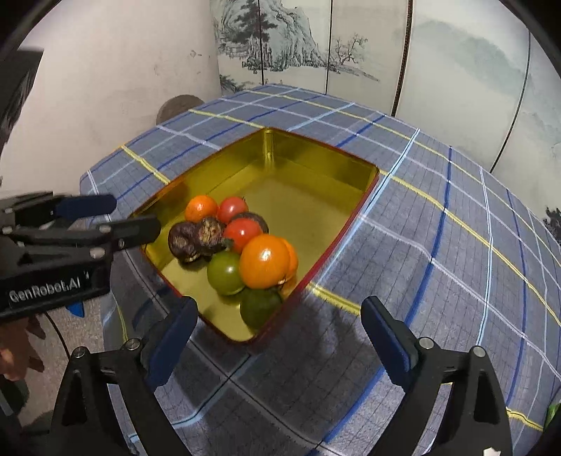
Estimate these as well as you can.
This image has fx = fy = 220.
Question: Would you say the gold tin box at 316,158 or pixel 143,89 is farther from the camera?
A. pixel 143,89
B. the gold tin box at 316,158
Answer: A

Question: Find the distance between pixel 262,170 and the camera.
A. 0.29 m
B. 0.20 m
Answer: A

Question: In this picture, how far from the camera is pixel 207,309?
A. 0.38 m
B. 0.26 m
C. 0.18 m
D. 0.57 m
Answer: C

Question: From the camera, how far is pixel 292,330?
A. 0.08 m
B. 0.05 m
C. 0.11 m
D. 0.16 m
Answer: D

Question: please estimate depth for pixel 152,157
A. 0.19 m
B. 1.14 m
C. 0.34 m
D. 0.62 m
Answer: C

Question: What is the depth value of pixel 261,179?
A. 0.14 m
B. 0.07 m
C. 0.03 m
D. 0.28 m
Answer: D

